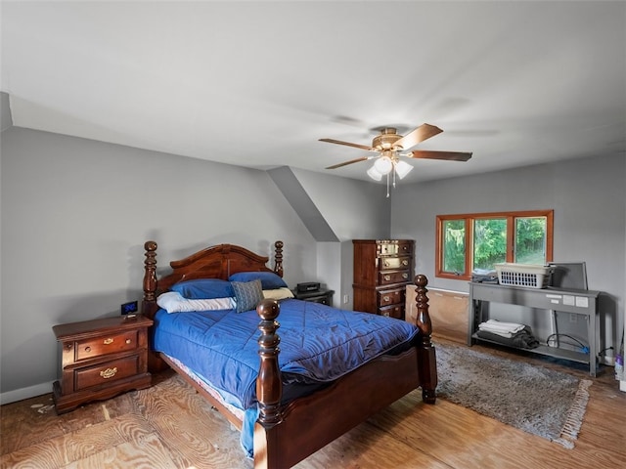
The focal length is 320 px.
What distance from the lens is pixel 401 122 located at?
2.52 m

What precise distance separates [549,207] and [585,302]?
1.22 metres

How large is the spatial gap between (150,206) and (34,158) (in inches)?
39.7

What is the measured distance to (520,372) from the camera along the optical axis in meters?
3.29

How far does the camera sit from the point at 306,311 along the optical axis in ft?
10.8

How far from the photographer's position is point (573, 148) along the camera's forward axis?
3.26 meters

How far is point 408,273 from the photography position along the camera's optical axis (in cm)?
527

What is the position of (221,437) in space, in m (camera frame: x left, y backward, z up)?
(0.64, -2.25, -1.43)

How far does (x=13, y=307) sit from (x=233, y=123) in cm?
242

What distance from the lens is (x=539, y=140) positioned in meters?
2.99

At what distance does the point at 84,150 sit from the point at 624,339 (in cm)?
542

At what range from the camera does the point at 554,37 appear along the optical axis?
4.78ft

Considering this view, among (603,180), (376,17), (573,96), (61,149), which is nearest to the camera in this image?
(376,17)

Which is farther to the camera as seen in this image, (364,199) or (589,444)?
(364,199)

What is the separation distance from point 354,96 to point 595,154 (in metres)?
3.20

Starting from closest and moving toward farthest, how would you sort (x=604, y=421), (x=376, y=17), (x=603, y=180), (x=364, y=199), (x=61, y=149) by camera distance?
1. (x=376, y=17)
2. (x=604, y=421)
3. (x=61, y=149)
4. (x=603, y=180)
5. (x=364, y=199)

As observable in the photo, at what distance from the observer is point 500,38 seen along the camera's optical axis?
1.46 meters

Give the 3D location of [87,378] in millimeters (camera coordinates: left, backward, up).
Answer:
(1887, -2676, -1207)

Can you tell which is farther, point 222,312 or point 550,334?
point 550,334

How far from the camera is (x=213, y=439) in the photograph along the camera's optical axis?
2234 millimetres

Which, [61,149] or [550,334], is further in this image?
[550,334]

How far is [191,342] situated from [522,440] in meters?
2.49

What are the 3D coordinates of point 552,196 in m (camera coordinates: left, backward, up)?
(-2.93, -3.92, 0.46)
